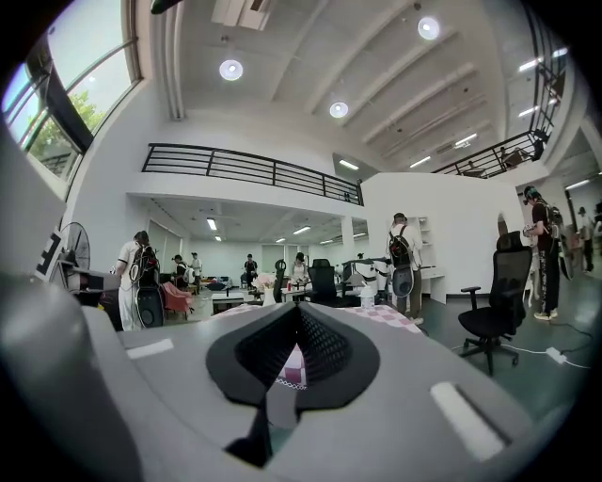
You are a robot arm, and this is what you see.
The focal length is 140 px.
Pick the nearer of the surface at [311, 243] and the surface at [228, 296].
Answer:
the surface at [228, 296]
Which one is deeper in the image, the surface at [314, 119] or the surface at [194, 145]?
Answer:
the surface at [314, 119]
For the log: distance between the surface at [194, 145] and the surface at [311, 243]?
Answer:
approx. 5.56 meters
